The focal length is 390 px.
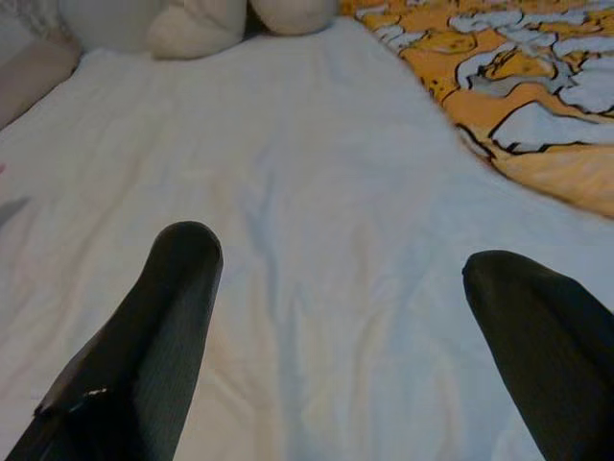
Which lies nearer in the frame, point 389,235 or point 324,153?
point 389,235

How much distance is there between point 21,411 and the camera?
0.904 feet

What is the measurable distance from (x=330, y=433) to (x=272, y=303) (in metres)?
0.113

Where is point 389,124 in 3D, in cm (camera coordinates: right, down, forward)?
(11.1, -14.9, 53.8)

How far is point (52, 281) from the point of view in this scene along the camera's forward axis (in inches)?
14.76

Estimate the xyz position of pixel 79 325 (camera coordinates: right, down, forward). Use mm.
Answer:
(-194, 79, 328)

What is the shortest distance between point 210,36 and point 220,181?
1.953 feet

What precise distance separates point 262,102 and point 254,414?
526mm

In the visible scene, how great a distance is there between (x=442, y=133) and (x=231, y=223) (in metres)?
0.291

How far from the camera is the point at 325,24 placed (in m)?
0.944

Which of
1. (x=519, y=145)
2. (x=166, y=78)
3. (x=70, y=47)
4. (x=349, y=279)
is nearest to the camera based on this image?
(x=349, y=279)

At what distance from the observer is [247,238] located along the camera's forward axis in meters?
0.390

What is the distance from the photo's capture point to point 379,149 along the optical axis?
49.1cm

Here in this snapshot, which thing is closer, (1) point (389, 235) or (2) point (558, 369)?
(2) point (558, 369)

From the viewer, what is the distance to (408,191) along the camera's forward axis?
0.418m

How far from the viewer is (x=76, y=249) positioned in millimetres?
410

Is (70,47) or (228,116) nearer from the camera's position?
(228,116)

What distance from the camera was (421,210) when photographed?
0.391 meters

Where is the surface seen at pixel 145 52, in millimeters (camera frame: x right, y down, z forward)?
(-421, -464, 1000)

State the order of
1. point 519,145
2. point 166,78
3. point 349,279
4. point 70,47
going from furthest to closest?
point 70,47
point 166,78
point 519,145
point 349,279

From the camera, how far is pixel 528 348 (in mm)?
77

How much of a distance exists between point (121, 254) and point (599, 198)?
1.524 ft

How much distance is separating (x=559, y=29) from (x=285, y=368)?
0.804 meters
